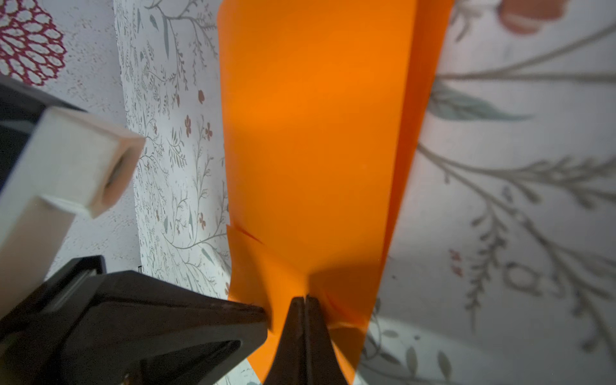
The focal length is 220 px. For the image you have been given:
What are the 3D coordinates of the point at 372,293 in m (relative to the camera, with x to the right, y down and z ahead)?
(0.023, 0.035, 0.075)

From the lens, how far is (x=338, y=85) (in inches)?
2.83

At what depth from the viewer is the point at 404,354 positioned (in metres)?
0.07

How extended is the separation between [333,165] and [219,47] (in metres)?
0.11

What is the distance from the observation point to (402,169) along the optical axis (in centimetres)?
6.3

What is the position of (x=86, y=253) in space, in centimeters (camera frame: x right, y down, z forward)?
(-53.0, 14.9, 51.7)

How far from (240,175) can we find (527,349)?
0.13m

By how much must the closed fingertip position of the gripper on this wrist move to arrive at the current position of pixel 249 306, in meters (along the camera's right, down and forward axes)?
(-0.032, 0.013, 0.028)

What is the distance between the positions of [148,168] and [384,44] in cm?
39.3

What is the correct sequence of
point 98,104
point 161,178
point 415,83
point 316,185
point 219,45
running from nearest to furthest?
point 415,83
point 316,185
point 219,45
point 161,178
point 98,104

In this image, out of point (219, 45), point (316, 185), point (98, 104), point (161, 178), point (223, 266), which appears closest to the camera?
point (316, 185)

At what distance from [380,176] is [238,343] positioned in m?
0.11

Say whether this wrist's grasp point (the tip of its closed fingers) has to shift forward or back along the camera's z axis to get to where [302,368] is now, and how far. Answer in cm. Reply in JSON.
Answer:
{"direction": "back", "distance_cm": 3.2}

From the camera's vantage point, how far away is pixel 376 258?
2.83 inches

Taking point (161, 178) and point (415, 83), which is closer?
point (415, 83)

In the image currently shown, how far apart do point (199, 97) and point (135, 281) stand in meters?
0.12

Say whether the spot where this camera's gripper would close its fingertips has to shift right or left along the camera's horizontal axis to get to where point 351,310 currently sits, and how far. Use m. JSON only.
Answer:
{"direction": "right", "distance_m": 0.018}

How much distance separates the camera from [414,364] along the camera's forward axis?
6.8 centimetres

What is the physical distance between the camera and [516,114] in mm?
46

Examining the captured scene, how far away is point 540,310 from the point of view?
0.05 m

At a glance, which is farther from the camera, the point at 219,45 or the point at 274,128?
the point at 219,45

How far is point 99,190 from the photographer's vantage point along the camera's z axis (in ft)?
0.24

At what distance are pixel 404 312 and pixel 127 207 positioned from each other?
2.263 feet

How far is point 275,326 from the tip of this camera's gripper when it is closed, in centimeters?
3.7

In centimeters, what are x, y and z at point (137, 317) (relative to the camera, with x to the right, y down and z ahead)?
(-7.1, 5.1, 9.1)

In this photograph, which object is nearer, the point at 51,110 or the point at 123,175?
the point at 51,110

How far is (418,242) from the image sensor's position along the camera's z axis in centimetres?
6.3
